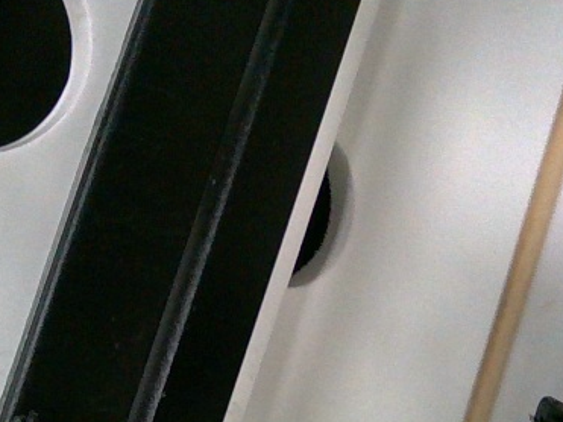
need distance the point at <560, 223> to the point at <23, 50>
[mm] 188 millimetres
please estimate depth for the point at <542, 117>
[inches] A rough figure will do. 9 inches
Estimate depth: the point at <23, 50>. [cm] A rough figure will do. 10 centimetres
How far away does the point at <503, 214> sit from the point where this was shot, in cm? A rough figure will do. 21 centimetres
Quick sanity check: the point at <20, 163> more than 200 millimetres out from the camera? no
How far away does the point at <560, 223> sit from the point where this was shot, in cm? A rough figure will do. 22 centimetres
